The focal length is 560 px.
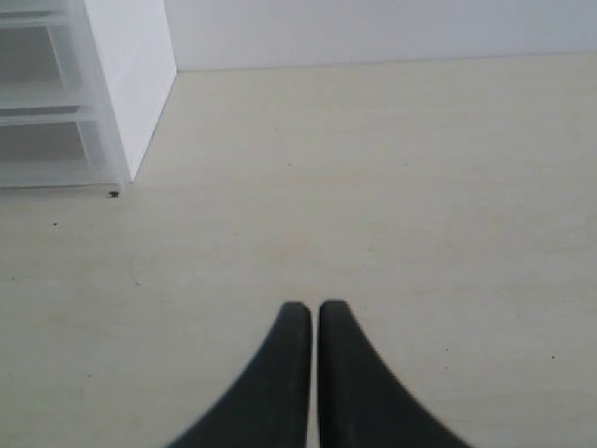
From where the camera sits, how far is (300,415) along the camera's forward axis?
0.079 meters

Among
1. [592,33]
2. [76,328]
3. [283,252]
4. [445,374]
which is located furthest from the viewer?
[592,33]

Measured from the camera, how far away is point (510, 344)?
0.335 metres

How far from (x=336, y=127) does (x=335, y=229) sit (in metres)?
0.158

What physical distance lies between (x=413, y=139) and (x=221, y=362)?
0.950ft

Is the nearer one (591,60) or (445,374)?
(445,374)

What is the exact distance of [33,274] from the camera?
40.6 centimetres

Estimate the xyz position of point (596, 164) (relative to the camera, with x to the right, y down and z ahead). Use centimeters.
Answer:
(25.6, -5.1, 47.6)

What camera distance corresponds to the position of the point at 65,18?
1.284 ft

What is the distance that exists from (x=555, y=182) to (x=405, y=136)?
0.139 m

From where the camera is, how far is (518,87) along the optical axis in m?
0.600

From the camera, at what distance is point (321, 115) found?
1.877 feet

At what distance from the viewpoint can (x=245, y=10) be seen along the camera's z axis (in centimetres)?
62.2

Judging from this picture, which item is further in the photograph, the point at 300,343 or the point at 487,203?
the point at 487,203

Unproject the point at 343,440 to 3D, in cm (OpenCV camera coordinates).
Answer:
(0.6, 2.6, 7.1)

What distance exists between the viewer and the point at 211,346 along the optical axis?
0.346m

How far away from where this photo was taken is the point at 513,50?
25.60 inches

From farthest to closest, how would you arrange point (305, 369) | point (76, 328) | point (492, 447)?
point (76, 328)
point (492, 447)
point (305, 369)

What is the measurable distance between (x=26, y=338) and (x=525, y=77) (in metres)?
0.544

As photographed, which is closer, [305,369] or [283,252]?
[305,369]

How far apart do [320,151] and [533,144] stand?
195mm

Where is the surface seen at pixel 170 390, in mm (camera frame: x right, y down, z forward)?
(-71, 92, 324)

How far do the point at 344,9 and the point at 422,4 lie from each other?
87 mm
